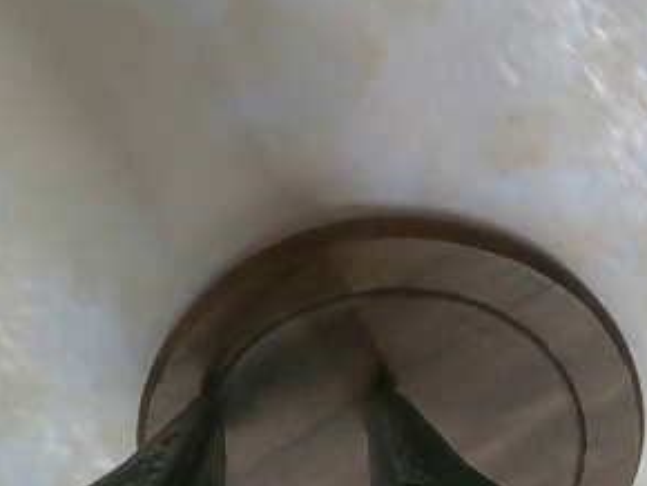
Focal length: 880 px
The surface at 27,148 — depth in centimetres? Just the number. 13.6
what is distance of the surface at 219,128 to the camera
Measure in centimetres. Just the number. 13.5
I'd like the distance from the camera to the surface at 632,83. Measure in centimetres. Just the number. 13.4
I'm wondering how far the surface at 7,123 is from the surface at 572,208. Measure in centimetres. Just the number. 9.0
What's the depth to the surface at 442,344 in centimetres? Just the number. 14.7
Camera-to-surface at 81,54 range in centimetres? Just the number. 13.1
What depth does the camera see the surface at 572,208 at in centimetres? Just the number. 14.2
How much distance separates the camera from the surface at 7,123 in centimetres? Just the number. 13.5
